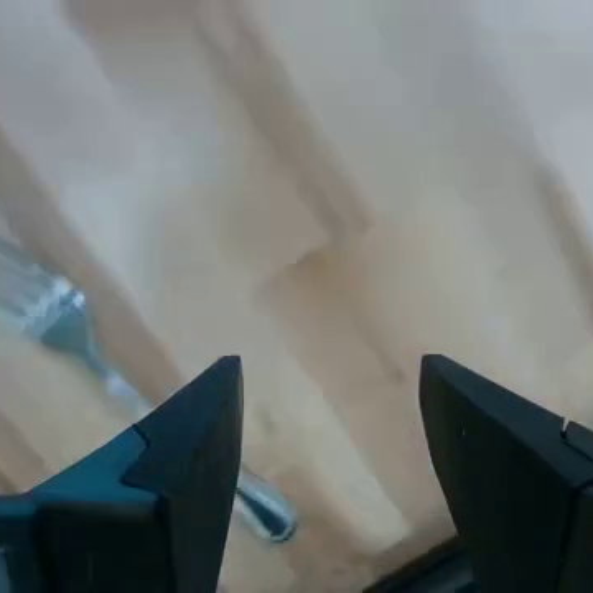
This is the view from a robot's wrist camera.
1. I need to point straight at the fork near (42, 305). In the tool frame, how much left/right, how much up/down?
Move 4.4 inches to the left and 1.0 inches down.
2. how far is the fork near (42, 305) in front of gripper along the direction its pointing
Looks like 4.0 inches.
